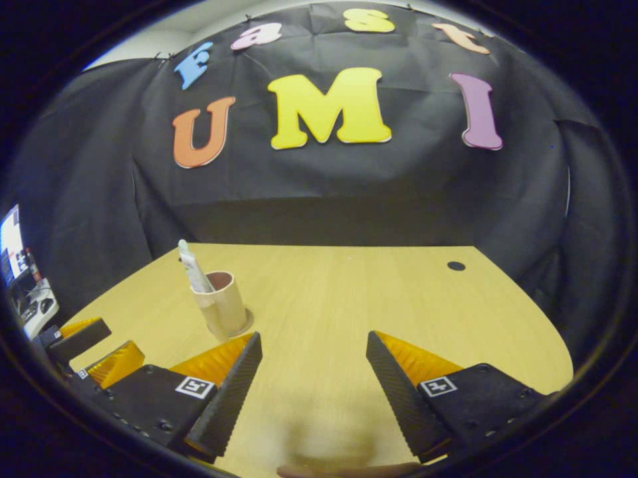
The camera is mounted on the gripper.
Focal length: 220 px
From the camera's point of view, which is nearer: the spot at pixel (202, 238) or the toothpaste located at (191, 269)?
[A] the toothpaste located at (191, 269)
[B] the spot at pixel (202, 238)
A
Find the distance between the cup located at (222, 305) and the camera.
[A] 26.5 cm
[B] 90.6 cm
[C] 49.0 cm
A
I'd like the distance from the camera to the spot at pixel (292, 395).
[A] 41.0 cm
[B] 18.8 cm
B
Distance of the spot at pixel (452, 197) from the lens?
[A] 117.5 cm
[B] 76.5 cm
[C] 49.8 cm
C
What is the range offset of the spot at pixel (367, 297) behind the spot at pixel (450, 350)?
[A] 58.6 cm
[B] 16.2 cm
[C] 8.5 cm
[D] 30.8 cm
B
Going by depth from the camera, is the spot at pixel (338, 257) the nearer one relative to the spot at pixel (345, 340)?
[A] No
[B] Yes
A
